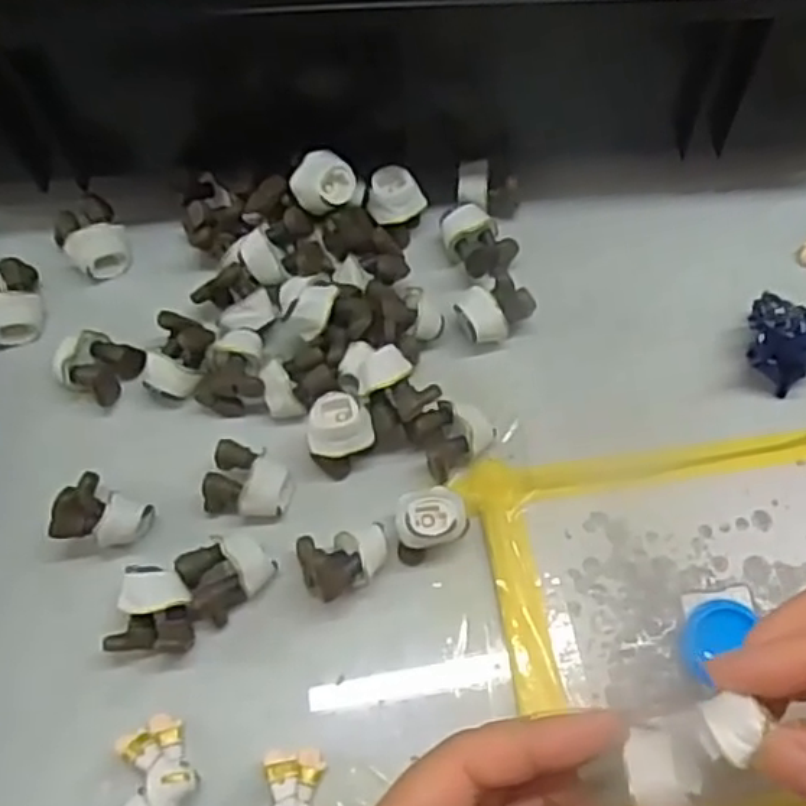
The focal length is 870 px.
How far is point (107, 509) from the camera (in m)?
0.280
